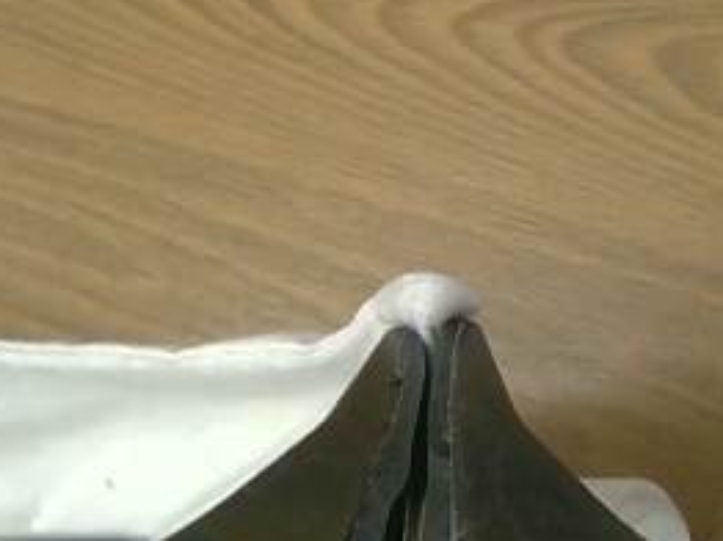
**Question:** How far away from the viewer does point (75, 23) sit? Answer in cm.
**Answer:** 29.2 cm

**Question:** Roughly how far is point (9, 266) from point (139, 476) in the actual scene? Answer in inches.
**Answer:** 2.6 in

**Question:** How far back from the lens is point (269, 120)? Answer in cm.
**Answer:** 25.5 cm

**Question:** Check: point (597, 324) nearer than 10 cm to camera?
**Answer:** No

